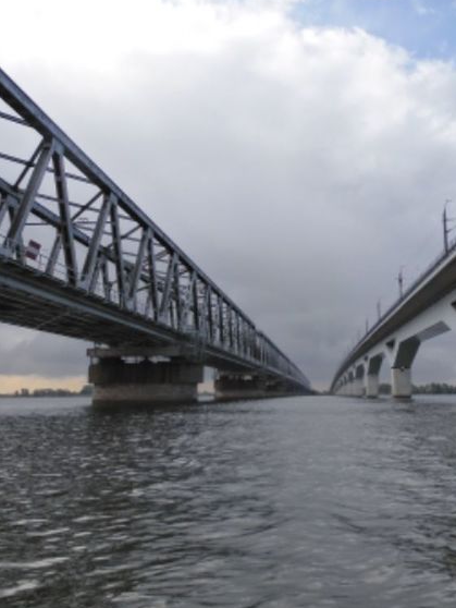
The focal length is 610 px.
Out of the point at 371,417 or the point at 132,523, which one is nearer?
the point at 132,523

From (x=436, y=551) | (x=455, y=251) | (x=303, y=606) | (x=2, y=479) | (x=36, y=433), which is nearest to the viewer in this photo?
(x=303, y=606)

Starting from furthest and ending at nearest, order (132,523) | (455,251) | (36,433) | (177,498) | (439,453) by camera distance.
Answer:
(455,251) > (36,433) > (439,453) > (177,498) > (132,523)

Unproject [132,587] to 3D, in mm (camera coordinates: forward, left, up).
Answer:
(6024, 885, -2673)

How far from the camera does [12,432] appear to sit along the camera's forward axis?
1169 inches

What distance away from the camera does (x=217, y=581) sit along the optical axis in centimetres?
610

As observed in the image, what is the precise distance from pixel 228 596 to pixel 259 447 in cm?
1482

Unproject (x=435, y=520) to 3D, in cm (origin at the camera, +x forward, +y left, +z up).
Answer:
(833, -288, -298)

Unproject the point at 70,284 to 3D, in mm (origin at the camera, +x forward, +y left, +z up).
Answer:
(42270, 10525, 1348)

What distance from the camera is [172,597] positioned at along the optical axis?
5688 millimetres

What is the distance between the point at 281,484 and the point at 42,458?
354 inches

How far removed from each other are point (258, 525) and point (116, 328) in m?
54.6

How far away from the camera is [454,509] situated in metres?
9.10

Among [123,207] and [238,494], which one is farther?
[123,207]

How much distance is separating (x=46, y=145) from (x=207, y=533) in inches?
1511

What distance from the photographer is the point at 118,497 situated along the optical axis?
11.1 meters

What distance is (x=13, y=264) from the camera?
115 ft

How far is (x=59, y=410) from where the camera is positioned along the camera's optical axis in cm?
6805

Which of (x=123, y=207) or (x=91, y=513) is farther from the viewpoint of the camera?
(x=123, y=207)

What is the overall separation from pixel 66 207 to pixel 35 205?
385 cm

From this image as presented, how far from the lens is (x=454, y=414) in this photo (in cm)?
4067

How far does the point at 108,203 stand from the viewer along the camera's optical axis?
179 ft

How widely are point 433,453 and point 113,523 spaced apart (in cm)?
1098
